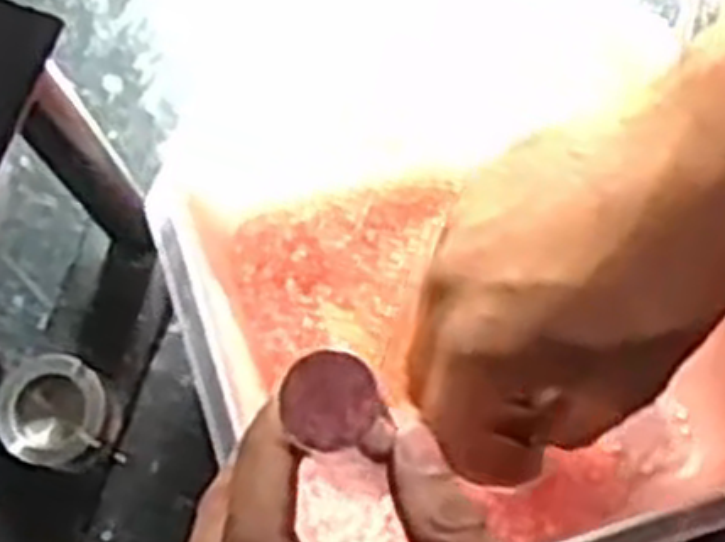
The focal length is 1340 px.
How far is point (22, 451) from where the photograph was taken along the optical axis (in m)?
0.463

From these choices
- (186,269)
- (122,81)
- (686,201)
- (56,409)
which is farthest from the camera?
(122,81)

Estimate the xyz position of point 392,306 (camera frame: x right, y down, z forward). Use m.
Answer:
(0.011, 0.013, 0.489)

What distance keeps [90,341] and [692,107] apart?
242 millimetres

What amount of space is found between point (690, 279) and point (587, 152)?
0.045 m

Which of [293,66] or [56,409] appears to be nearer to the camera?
[56,409]

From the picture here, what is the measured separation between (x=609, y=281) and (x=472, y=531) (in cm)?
7.7

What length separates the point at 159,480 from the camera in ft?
1.593

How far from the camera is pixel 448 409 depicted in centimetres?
38.1

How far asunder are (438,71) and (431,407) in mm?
187

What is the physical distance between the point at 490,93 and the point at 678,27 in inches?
3.05

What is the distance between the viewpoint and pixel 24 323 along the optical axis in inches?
19.68

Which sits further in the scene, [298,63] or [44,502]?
[298,63]

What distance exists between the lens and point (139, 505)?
482 millimetres

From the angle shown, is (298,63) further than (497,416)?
Yes

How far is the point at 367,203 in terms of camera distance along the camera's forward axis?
0.491 m

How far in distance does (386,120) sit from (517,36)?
0.063 m

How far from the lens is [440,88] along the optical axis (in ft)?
1.718

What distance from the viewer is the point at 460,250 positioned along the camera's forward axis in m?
0.381

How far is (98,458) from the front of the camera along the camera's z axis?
482 millimetres

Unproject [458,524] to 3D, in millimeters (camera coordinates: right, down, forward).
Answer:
(24, 63, 340)

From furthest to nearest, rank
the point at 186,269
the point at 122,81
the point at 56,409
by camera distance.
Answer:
1. the point at 122,81
2. the point at 56,409
3. the point at 186,269

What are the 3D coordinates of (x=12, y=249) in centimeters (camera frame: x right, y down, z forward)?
(-13.1, -0.8, 51.0)
